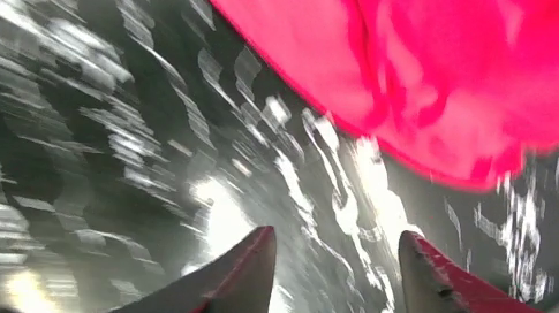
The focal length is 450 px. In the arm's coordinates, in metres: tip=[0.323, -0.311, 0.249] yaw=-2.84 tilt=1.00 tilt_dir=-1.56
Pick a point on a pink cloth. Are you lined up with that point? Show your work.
Pink cloth: pixel (470, 61)
Going straight down, the gripper lands at: (221, 225)
Gap right in the image ≈ 0.168 m
Gap up in the image ≈ 0.128 m
Image right, in the arm's axes = (cos(yaw), sin(yaw)) = (cos(-2.84), sin(-2.84)) = (-0.955, -0.297)
Image up, in the arm's axes = (-sin(yaw), cos(yaw)) = (0.297, -0.955)
Move = gap right × image right + gap up × image up = 0.168 × (-0.955, -0.297) + 0.128 × (0.297, -0.955) = (-0.122, -0.172) m
New position = tip + move = (0.323, -0.311) + (-0.122, -0.172) = (0.201, -0.483) m
Distance to move = √((-0.122)² + (-0.172)²) = 0.211 m
Lined up (within 0.02 m)? 0.211 ≥ 0.02, so no
